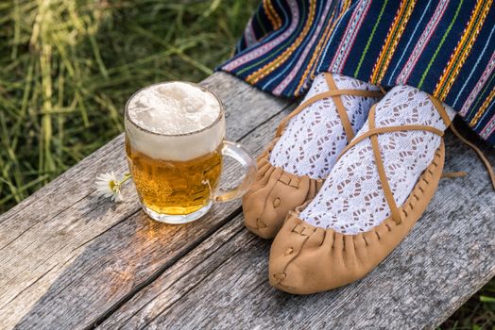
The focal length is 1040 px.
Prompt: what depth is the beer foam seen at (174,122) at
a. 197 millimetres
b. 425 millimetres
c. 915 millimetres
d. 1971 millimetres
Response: c

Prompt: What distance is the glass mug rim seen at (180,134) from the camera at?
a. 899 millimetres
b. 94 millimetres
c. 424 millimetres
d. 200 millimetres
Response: a

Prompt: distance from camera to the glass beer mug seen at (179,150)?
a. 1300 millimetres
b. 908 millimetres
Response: b

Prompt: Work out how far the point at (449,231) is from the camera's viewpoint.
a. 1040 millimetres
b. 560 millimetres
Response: a

